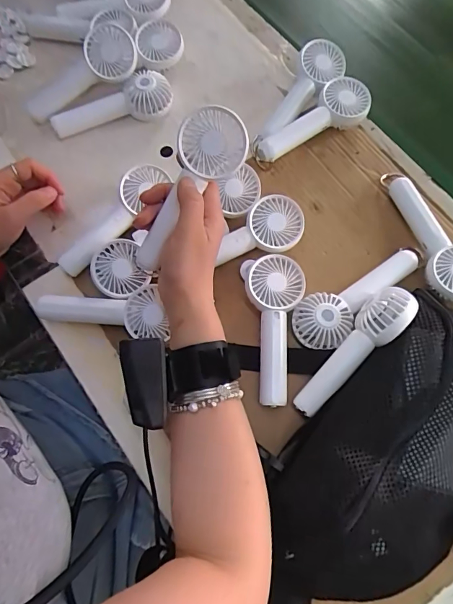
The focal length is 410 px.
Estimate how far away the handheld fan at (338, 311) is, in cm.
41.0
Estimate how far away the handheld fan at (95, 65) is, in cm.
47.9
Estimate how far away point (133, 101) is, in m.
0.467
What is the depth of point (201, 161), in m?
0.339
